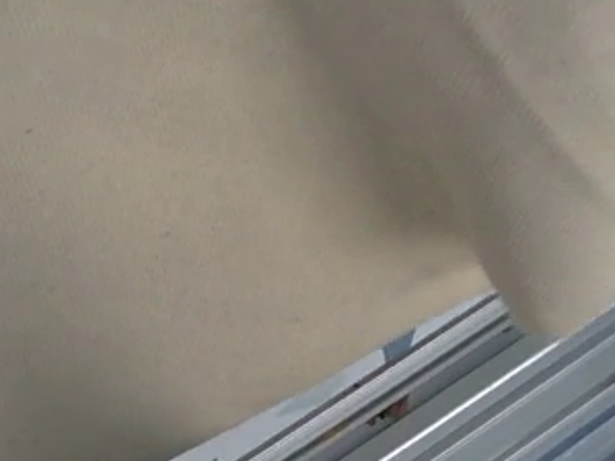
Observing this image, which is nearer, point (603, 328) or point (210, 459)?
point (210, 459)

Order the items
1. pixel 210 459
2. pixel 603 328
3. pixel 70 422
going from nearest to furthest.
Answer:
pixel 70 422 → pixel 210 459 → pixel 603 328

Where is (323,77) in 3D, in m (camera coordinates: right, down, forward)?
(0.003, -0.031, 0.169)

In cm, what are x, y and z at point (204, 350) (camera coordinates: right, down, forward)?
(-2.6, 3.0, 19.7)

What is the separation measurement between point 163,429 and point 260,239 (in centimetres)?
5.8

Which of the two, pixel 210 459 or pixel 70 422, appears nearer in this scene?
pixel 70 422

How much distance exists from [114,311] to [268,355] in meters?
0.05

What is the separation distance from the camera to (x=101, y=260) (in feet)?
0.57

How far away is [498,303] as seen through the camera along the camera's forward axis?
10.51 inches

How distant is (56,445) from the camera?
0.620 feet

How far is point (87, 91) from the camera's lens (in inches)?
6.29

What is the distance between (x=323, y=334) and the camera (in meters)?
0.21

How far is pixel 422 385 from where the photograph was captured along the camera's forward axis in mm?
268

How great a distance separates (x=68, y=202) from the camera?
16.5 cm

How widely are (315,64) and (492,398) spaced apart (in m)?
0.17

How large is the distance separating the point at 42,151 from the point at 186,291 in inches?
1.84

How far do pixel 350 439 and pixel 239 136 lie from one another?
0.412 feet

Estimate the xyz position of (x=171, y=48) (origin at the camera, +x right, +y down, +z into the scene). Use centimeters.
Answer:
(-2.7, -3.6, 16.4)

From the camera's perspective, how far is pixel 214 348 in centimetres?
19.8

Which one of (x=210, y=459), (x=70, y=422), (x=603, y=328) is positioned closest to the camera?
(x=70, y=422)

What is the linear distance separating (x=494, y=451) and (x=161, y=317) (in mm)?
172

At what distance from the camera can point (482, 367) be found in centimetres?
28.0
